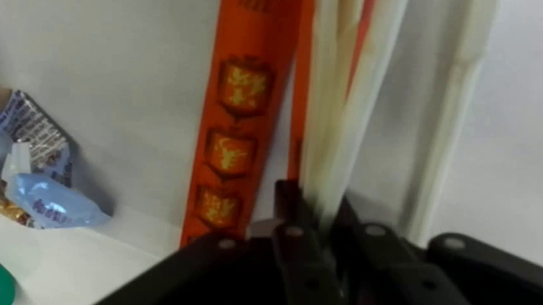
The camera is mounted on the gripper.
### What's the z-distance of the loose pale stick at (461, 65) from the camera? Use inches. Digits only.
6.6

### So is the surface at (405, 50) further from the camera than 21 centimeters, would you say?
No

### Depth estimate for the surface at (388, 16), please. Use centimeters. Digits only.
13.1

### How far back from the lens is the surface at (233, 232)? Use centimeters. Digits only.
19.2

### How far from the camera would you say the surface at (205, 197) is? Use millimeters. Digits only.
187

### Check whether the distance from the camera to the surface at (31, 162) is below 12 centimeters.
No

